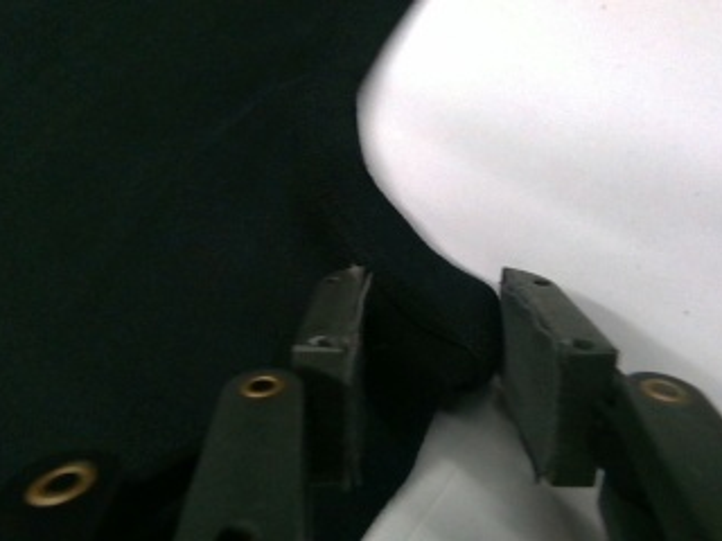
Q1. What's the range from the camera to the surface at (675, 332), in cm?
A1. Approx. 10.1 centimetres.

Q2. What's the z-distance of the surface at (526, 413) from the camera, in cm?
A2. Approx. 7.9 centimetres.

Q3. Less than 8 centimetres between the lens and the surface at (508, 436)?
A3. No.

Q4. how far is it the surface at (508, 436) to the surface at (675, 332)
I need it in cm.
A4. Approx. 4.2 centimetres.

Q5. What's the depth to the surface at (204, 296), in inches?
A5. Approx. 5.1 inches.

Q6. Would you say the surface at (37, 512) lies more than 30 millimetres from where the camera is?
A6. Yes.

